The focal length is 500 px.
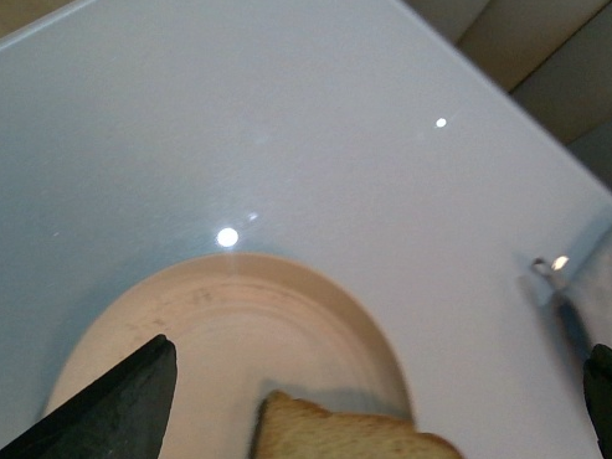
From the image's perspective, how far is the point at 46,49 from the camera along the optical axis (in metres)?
0.370

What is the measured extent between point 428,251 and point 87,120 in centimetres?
28.5

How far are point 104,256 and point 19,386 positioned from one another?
0.088m

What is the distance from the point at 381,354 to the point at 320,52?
0.300m

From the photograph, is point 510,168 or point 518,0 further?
point 518,0

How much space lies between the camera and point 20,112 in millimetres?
344

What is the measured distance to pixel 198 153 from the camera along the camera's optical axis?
381mm

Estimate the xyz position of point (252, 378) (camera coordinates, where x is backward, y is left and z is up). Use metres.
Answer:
(-0.310, 0.033, -0.094)

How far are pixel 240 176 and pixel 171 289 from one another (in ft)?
0.377

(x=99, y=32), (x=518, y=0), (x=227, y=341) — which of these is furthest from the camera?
(x=518, y=0)

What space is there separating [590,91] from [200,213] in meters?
0.616

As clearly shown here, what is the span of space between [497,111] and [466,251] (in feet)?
0.681

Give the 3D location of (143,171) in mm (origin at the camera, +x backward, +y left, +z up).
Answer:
(-357, 114, 40)

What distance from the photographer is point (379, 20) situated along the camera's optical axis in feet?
1.793

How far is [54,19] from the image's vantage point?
0.381m

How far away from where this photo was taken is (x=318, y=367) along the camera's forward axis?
1.091 feet

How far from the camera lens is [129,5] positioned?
1.365ft

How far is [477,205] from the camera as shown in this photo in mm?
476

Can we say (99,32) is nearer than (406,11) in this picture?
Yes

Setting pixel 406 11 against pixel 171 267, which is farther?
pixel 406 11

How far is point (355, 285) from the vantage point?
1.254 feet

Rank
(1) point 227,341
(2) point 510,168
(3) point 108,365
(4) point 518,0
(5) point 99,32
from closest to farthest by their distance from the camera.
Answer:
(3) point 108,365, (1) point 227,341, (5) point 99,32, (2) point 510,168, (4) point 518,0

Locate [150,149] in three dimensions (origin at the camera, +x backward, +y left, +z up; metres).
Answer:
(-0.368, 0.112, 0.058)
